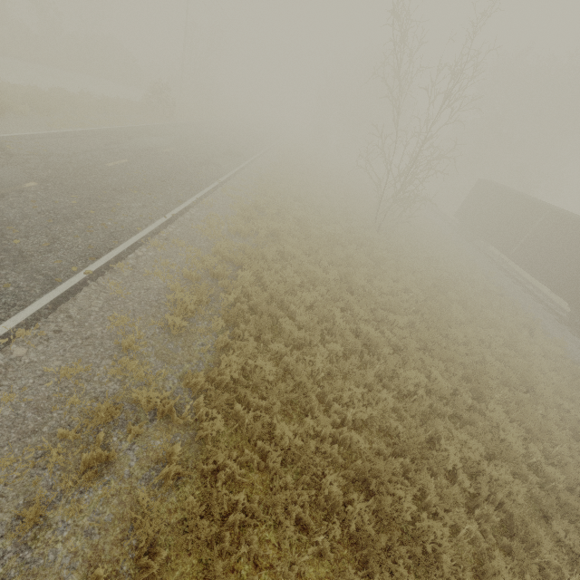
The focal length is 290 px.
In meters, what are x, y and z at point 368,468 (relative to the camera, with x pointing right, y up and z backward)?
(1.45, -3.31, -5.36)

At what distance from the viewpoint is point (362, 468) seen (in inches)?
214

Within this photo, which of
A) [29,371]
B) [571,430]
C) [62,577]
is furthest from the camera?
[571,430]

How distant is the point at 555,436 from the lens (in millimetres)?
8312

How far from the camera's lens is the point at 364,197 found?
2669 cm

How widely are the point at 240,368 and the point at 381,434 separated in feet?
11.5

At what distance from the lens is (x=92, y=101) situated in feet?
66.8

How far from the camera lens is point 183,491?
174 inches

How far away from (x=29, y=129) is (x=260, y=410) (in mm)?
16388

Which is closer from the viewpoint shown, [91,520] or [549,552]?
[91,520]

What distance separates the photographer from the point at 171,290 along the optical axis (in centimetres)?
771

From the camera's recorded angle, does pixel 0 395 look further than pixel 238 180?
No

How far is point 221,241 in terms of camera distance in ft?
32.9

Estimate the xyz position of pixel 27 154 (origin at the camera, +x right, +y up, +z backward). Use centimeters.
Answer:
(-948, 489, -1048)

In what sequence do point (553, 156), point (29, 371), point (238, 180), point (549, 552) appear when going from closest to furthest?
point (29, 371), point (549, 552), point (238, 180), point (553, 156)

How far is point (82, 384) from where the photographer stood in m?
4.96

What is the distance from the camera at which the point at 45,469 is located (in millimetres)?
3953

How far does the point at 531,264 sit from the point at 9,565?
24027 millimetres

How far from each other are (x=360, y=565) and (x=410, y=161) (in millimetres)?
18805

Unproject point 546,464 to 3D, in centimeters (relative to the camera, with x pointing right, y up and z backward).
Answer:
(686, -466, -774)

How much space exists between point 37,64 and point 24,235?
1211 inches

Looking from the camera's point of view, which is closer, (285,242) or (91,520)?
(91,520)
